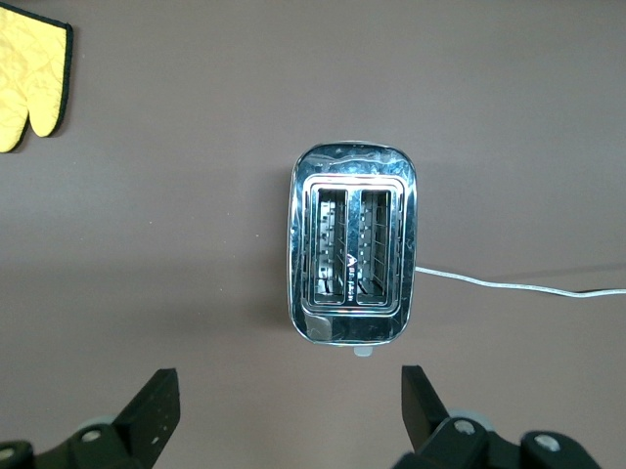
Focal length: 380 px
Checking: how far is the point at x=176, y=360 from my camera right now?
About 0.65m from the camera.

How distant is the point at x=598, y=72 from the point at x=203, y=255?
I'd say 0.72m.

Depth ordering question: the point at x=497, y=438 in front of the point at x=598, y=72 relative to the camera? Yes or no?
Yes

